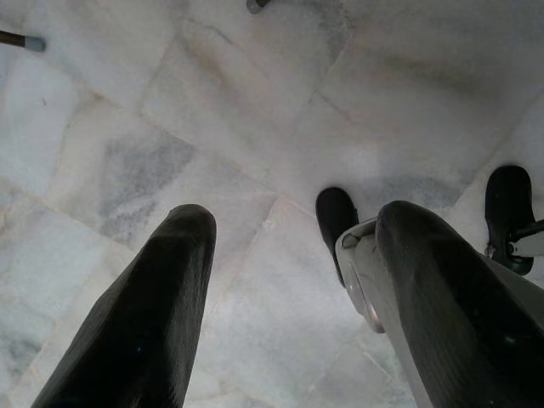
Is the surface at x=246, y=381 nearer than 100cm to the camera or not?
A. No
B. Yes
B
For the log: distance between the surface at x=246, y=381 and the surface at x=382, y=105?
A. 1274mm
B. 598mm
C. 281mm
B
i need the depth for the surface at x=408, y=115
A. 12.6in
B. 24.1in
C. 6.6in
B
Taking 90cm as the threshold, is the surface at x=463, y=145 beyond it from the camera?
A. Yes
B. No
B
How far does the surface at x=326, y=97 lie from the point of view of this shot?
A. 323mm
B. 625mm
B
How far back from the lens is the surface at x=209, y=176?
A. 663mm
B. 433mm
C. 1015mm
A
